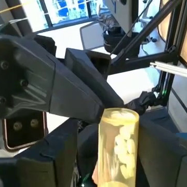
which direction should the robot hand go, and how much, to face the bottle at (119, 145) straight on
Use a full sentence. The in-plane displacement between the gripper axis and the bottle at (119, 145) amounts to 0.2 in right and 0.2 in down.
